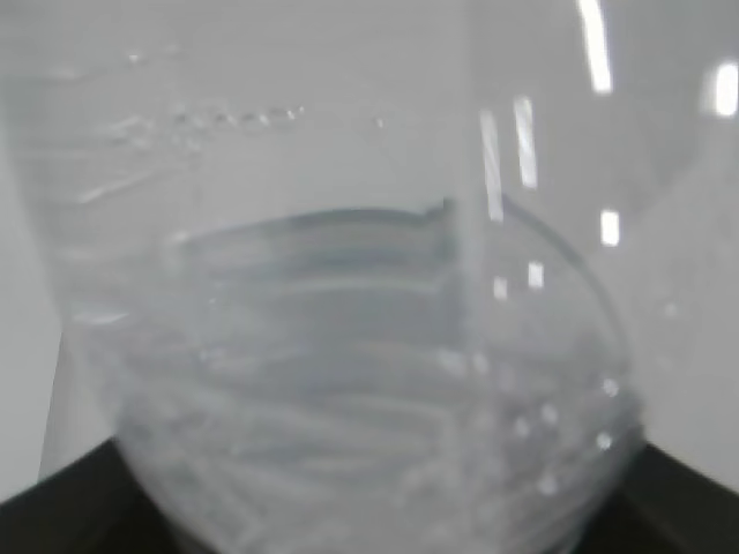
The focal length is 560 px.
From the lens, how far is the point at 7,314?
1.286 feet

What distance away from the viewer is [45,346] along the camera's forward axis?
1.394 feet

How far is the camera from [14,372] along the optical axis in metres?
0.390

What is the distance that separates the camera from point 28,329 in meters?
0.410

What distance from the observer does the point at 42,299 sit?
0.424m

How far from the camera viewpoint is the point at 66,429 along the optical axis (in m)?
0.401

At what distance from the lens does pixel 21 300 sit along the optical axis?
407 millimetres

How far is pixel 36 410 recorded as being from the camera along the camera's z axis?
405mm
